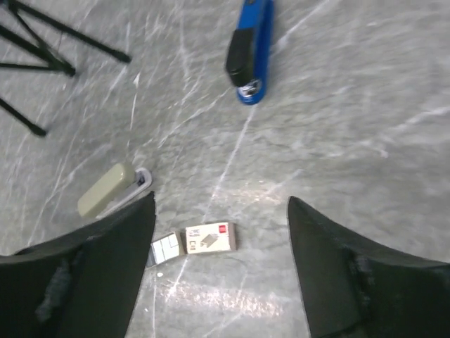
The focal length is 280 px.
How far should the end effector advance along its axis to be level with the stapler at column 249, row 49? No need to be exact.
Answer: I'd say 8 in.
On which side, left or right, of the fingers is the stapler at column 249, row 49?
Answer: My answer: right.
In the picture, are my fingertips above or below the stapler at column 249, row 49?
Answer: In the picture, the fingertips are below the stapler at column 249, row 49.
